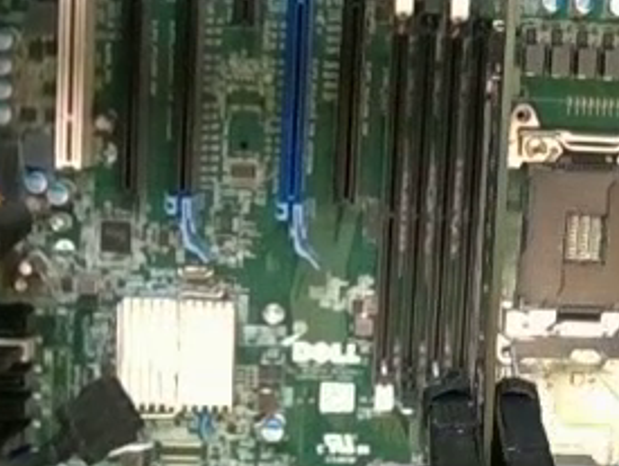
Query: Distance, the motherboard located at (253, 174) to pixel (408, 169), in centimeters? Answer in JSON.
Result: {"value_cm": 6.0}
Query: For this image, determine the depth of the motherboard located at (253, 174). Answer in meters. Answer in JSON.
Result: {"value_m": 0.344}
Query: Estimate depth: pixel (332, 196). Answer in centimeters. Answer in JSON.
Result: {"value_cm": 34.4}
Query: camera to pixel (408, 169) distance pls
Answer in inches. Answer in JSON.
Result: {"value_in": 13.4}
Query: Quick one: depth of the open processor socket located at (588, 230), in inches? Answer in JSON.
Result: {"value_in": 13.4}
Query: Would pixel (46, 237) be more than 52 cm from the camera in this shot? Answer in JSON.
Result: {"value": false}
